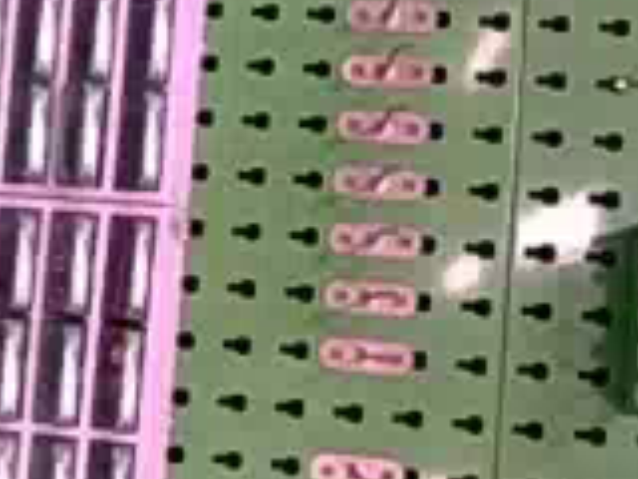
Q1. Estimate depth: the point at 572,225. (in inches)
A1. 30.8 inches

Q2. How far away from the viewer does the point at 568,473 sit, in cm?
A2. 75.4 centimetres

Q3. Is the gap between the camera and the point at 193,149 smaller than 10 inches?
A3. No

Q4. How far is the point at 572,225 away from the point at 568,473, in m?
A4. 0.207 metres

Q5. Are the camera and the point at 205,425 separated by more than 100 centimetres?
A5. No

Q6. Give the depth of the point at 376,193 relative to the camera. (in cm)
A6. 77.5 centimetres

